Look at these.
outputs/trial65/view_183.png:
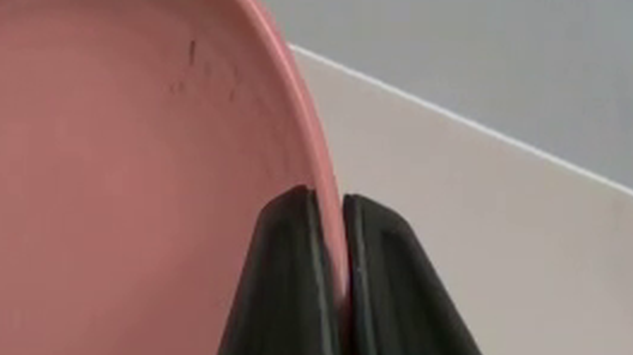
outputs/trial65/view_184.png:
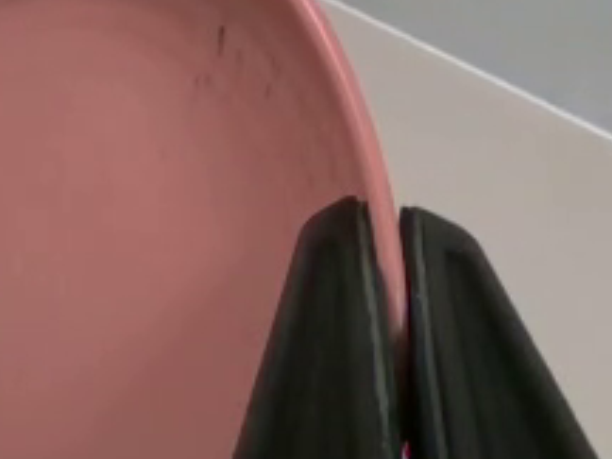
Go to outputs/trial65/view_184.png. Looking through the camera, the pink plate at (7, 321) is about 6.5 inches away.
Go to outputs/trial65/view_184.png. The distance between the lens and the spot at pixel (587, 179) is 27.4 inches.
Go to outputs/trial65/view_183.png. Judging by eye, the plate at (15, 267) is 6.4 inches from the camera.
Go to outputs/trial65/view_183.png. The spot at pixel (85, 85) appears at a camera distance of 6.2 inches.
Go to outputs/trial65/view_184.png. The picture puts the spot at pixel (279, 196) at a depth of 5.3 inches.
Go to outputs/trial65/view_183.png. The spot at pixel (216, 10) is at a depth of 5.4 inches.
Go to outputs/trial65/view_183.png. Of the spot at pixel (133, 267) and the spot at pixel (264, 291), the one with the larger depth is the spot at pixel (133, 267).
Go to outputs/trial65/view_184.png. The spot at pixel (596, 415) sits 21.3 inches from the camera.
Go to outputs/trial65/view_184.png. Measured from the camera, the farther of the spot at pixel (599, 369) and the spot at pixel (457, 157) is the spot at pixel (457, 157).
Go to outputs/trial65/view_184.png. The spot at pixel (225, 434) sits 5.4 inches from the camera.
